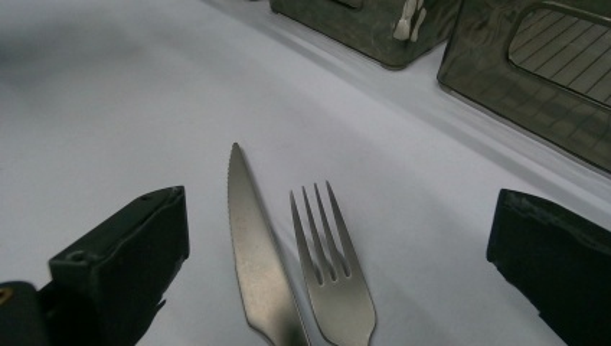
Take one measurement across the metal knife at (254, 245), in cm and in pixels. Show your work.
True span ≈ 1.8 cm
Opposite edges: (233, 251), (274, 240)
Apparent span = √((274 - 233)² + (251 - 240)²) = 42 px
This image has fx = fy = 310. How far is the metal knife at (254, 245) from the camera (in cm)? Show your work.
Depth = focal length × true span / apparent span = 310 × 1.8 / 42 = 13.3 cm
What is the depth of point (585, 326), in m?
0.060
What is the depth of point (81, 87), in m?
0.232
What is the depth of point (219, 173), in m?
0.169
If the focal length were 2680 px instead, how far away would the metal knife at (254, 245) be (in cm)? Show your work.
Depth = focal length × true span / apparent span = 2680 × 1.8 / 42 = 114.9 cm
